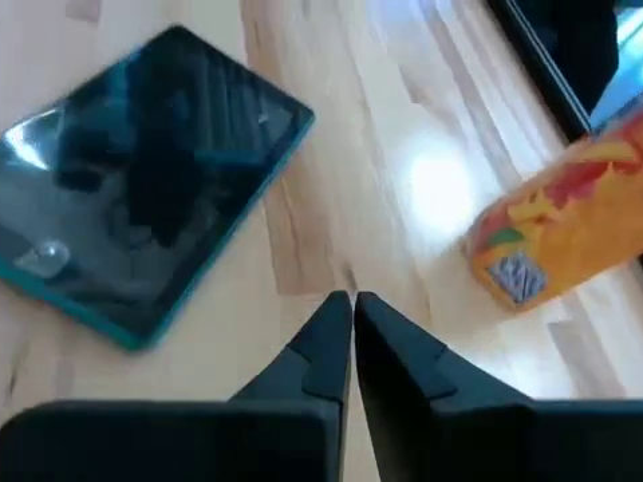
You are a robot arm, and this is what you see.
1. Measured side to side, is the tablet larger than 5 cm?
Yes.
